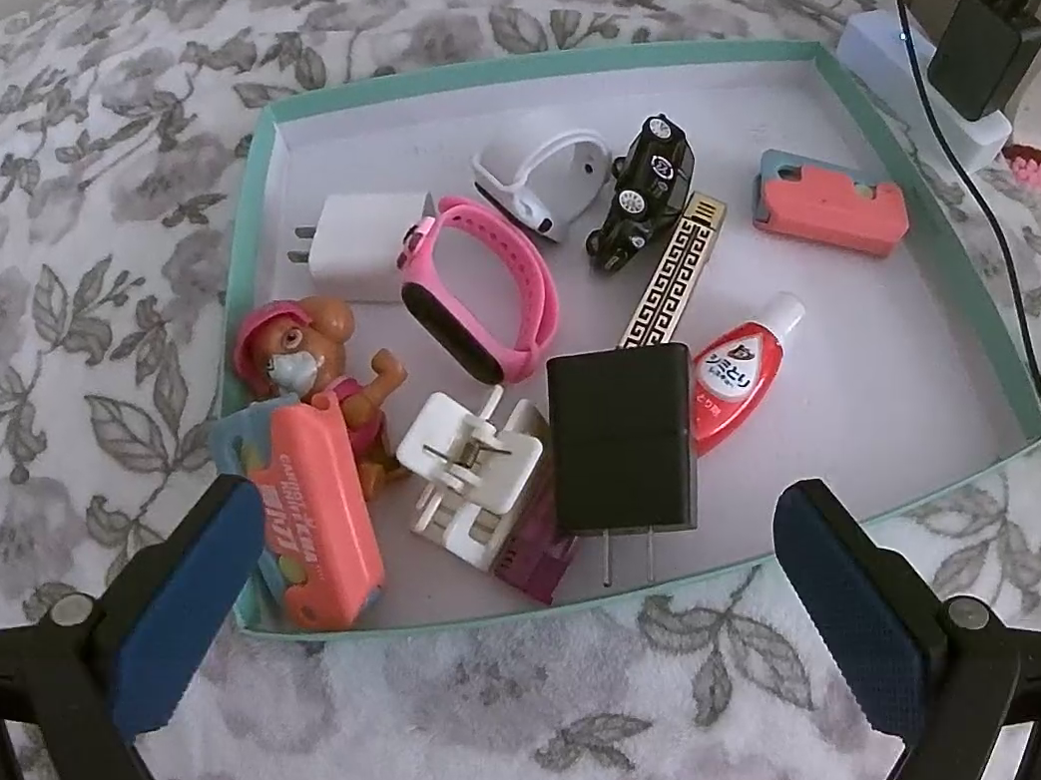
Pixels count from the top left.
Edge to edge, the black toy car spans 3 centimeters.
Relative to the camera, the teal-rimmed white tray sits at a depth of 23 centimeters.
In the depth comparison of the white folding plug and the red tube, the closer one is the white folding plug.
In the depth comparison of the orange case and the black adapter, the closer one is the orange case.
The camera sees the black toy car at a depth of 23 centimeters.
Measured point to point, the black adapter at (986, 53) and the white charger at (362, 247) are 31 centimeters apart.
